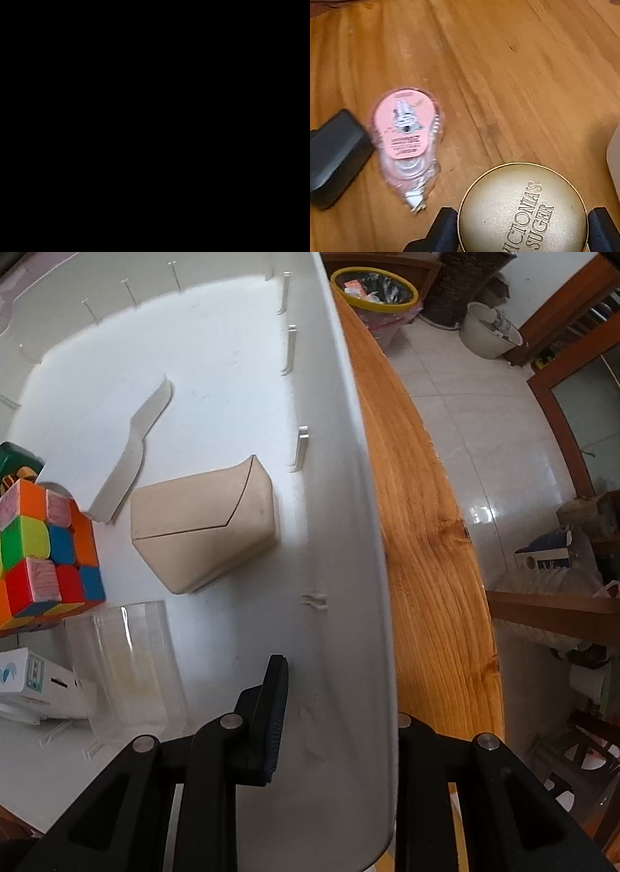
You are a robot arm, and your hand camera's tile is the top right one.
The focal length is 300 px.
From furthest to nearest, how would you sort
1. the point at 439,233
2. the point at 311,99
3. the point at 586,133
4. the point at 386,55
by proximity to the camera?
the point at 386,55 > the point at 311,99 > the point at 586,133 > the point at 439,233

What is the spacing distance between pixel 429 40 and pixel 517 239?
189mm

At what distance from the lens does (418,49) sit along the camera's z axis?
0.239 meters

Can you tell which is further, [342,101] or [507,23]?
[507,23]

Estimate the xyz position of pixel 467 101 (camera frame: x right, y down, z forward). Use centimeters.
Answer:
(0.2, -1.7, 20.8)

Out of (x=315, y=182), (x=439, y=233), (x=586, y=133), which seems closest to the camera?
(x=439, y=233)

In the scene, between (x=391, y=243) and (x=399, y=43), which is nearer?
(x=391, y=243)

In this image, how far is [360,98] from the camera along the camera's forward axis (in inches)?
8.32

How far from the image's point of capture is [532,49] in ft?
0.781

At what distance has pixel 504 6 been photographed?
27.5 cm

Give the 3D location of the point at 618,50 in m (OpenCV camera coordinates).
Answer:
(0.140, -0.072, 0.242)

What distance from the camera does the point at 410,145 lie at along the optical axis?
168 mm

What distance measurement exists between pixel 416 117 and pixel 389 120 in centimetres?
1.7

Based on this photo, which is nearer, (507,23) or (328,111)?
(328,111)

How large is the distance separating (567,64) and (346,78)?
0.595 ft

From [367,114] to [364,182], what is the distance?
5.2 cm

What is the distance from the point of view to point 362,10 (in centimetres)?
27.5

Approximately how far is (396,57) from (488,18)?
0.301ft

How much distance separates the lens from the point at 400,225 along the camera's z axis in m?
0.160

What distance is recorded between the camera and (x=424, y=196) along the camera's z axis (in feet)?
0.532

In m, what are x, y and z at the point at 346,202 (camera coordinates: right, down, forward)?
(-0.075, 0.045, 0.168)

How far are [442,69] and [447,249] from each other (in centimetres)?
15.3

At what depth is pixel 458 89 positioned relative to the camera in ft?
0.702
